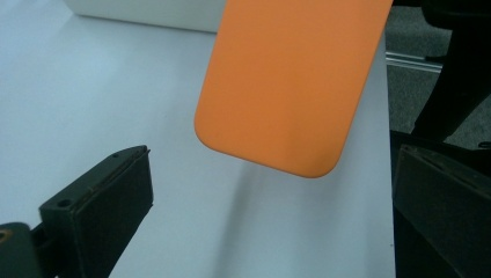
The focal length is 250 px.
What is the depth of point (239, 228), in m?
0.18
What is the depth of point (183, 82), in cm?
25.1
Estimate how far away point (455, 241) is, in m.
0.06
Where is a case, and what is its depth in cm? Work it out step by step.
Location: (290, 87)
Edges: (213, 49), (361, 92)
Span in the image = sqrt((361 - 213)^2 + (92 - 49)^2) = 154 px
True span: about 7.4 cm
Distance = focal length * true span / span in the image = 250 * 7.4 / 154 = 12.0 cm
